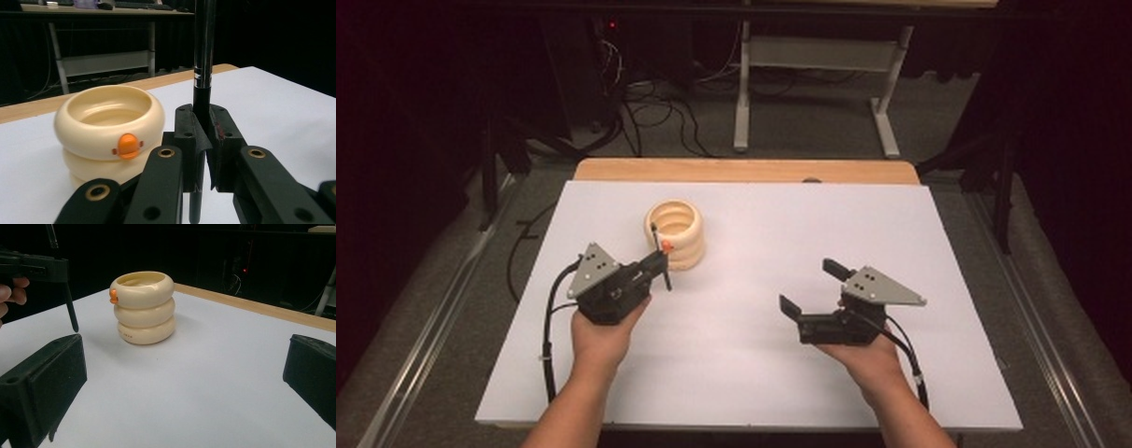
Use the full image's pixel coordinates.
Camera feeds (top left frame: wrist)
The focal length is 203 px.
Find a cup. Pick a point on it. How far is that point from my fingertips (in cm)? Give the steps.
Where the fingertips would meet: at (196, 125), depth ≈ 11.4 cm
Cup: at (109, 130), depth ≈ 16.4 cm
Forward = object depth - fingertip depth = 16.4 - 11.4 = 5.0 cm
Right of the fingertips ≈ -6.6 cm
Down from the fingertips ≈ 0.7 cm
Total distance = sqrt(forward^2 + right^2 + down^2) = sqrt(5.0^2 + (-6.6)^2 + 0.7^2) = 8.3 cm
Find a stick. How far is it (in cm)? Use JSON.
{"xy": [204, 42], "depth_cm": 7.5}
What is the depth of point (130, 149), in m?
0.166
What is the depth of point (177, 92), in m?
0.452
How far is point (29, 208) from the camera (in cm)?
20.2
